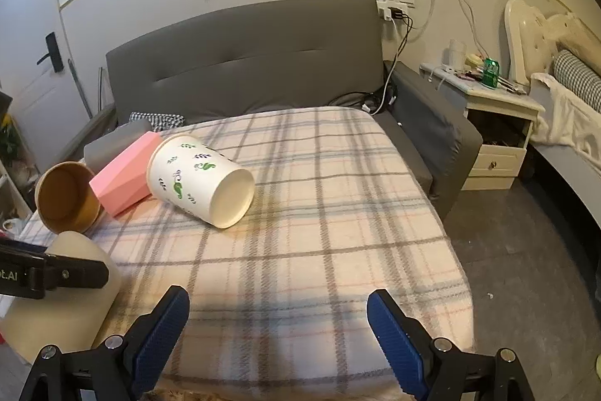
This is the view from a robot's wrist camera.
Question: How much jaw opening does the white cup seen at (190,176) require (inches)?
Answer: 2.1 in.

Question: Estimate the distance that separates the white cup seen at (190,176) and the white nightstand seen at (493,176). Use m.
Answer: 1.208 m.

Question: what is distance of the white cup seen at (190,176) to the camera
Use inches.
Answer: 7.5 in.

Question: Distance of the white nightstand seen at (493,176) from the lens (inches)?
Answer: 32.7 in.

